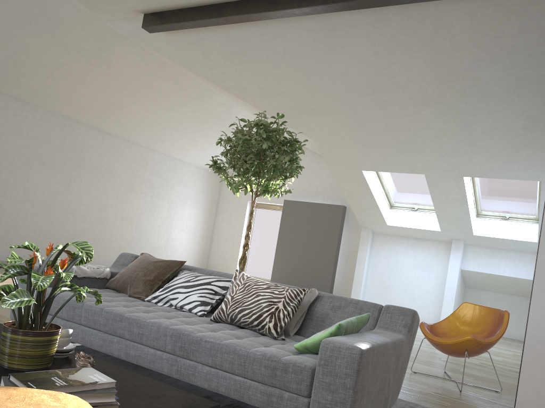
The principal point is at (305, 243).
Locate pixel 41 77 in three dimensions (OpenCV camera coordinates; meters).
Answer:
(-4.22, -2.65, 7.56)

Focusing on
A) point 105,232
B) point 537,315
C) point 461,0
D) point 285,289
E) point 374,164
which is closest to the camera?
point 285,289

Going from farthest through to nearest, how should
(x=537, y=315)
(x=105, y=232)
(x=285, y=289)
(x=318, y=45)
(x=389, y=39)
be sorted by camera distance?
(x=105, y=232) > (x=318, y=45) > (x=389, y=39) > (x=537, y=315) > (x=285, y=289)

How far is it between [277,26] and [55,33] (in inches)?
133

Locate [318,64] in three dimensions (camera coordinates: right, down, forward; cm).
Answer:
(17, -225, 594)

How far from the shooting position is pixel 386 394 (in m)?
2.44

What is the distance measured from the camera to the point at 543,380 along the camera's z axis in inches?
129

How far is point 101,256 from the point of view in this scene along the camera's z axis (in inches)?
388

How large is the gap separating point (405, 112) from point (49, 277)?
5.38 meters

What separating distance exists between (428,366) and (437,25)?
351 centimetres

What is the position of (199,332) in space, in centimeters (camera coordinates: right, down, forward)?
(-56, 47, 251)

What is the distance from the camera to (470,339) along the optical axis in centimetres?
393

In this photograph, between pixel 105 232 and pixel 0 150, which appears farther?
pixel 105 232

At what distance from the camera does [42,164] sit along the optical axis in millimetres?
8524

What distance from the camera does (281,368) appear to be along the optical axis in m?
2.20

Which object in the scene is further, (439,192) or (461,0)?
(439,192)

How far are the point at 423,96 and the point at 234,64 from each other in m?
2.60

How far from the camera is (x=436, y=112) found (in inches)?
238

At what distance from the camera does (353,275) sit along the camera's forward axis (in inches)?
429

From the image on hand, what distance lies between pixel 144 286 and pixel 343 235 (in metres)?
8.04

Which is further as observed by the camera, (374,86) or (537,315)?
(374,86)

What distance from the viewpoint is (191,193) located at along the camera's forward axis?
39.3 feet

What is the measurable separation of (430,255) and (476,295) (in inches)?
53.1
